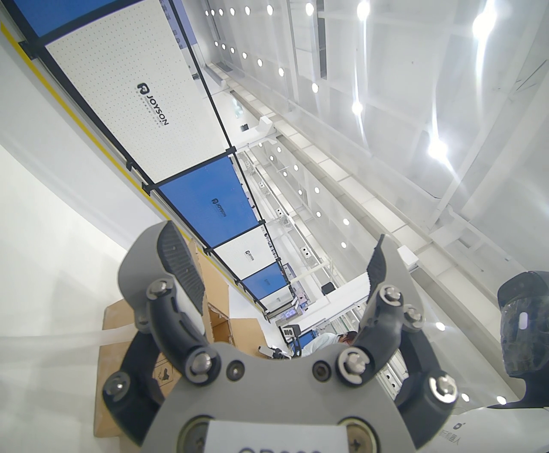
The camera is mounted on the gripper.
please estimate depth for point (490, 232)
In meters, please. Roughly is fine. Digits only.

3.31

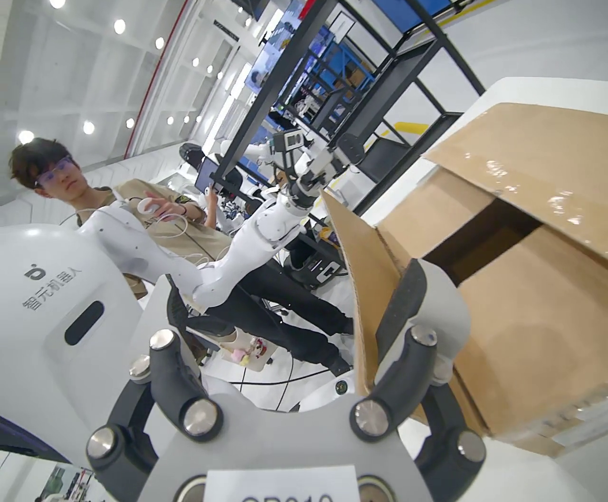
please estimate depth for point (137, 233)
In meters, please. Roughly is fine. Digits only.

0.49

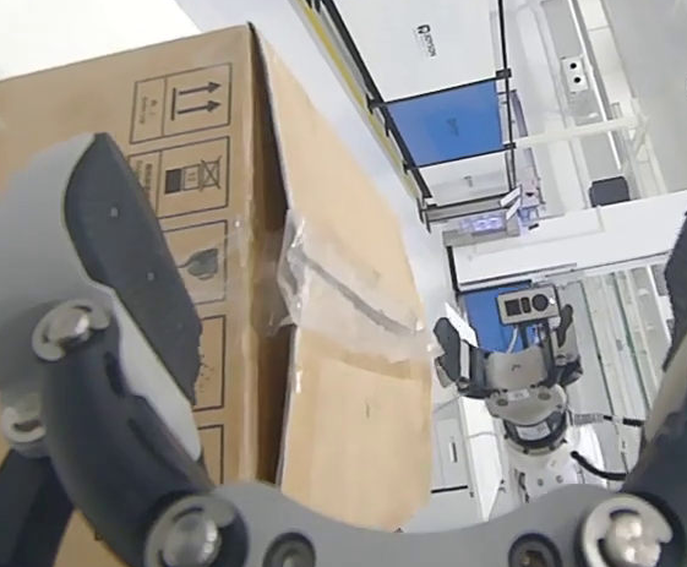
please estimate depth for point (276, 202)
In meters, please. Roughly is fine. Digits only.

0.27

